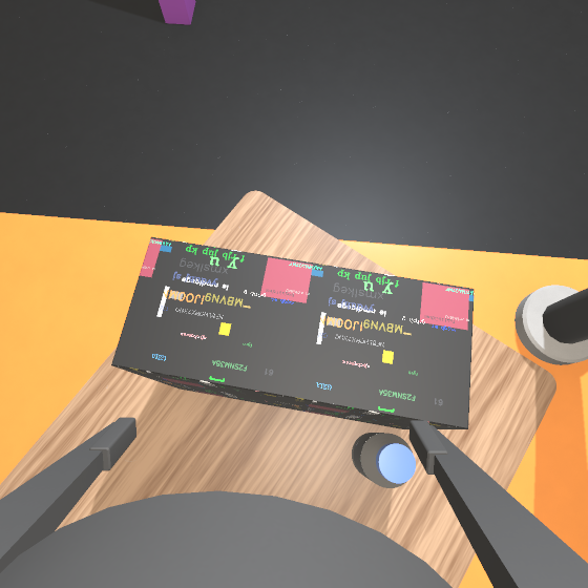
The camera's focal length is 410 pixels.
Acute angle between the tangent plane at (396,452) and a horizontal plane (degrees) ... 0°
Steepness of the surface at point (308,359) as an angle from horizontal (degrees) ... 0°
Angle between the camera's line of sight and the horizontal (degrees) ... 72°
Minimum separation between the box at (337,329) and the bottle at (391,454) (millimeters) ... 8 mm
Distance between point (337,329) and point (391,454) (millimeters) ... 123 mm
